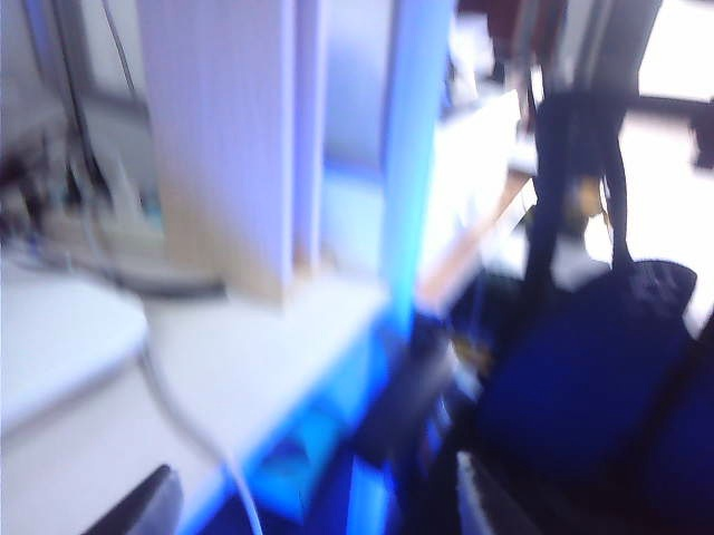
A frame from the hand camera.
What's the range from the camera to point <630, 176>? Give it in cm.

Looks like 76.4 centimeters.

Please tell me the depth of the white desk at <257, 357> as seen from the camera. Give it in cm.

Looks like 54.4 centimeters.

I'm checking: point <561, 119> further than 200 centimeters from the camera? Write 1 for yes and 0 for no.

0

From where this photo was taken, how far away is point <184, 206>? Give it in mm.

It's about 647 millimeters away.

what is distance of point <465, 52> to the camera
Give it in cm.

Approximately 85.0 centimeters.

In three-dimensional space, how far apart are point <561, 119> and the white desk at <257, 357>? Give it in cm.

I get 55.8 centimeters.

